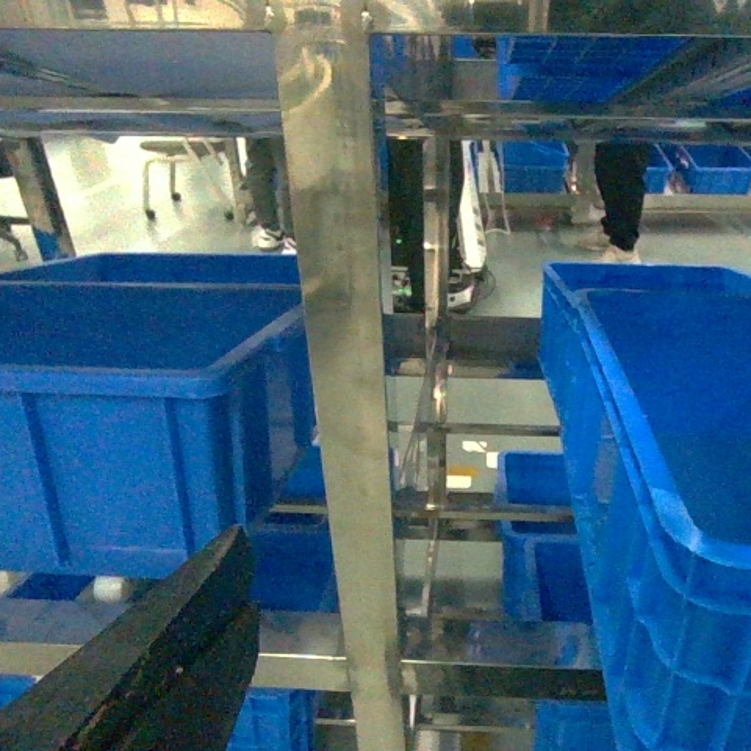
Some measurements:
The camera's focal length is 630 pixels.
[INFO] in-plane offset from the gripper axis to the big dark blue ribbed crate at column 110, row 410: left: 10 inches, then down: 7 inches
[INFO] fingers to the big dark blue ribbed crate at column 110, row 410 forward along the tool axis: 12 inches
